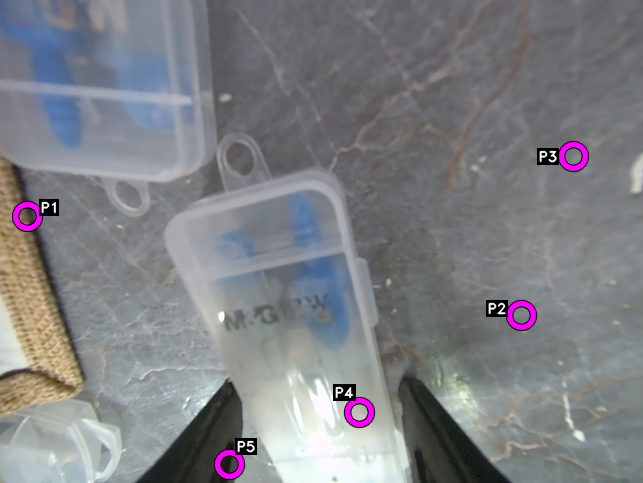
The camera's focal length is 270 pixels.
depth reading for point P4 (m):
0.100
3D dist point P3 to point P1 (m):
0.146
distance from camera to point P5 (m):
0.084
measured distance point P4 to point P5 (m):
0.046
